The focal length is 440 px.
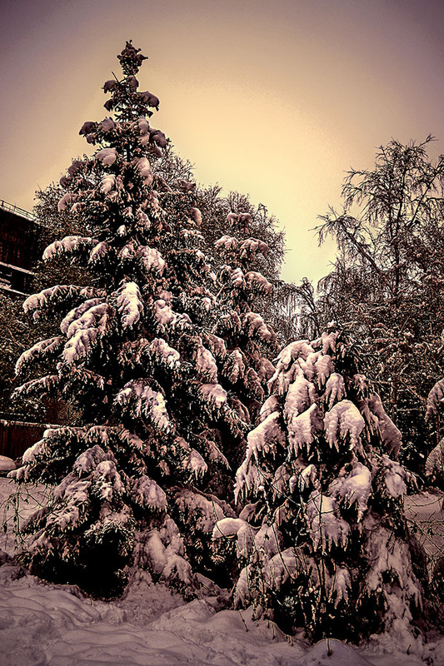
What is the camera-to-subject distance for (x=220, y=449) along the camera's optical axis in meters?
10.1

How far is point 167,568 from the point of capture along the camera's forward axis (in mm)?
6875

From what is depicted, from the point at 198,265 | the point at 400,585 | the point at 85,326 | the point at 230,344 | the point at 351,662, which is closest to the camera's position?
the point at 351,662

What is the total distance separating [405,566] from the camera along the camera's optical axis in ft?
14.5

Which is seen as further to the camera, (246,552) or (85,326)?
(85,326)

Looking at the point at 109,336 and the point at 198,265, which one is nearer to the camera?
the point at 109,336

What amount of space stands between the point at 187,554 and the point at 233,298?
6491 mm

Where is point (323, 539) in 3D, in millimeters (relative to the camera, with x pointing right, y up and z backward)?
(1015, -2060, -4438)

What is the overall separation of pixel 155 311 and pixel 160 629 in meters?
5.05

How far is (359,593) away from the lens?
4340 mm

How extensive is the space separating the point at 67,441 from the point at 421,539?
597cm

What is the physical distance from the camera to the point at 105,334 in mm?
7672

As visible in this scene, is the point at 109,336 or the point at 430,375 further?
the point at 430,375

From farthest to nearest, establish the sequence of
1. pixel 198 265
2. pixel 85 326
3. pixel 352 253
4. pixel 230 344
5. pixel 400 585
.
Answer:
pixel 352 253
pixel 230 344
pixel 198 265
pixel 85 326
pixel 400 585

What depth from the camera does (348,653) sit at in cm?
367

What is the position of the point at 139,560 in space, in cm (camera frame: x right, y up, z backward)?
(-130, -360, -702)

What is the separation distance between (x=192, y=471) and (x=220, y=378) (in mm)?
3646

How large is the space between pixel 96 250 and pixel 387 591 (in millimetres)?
6825

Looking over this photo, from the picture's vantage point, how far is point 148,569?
6.94 meters

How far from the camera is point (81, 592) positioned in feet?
20.5

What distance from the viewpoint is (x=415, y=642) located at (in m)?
4.02

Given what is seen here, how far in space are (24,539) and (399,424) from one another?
34.2 ft

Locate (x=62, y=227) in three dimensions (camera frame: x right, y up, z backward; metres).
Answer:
(-7.10, 4.70, -19.81)
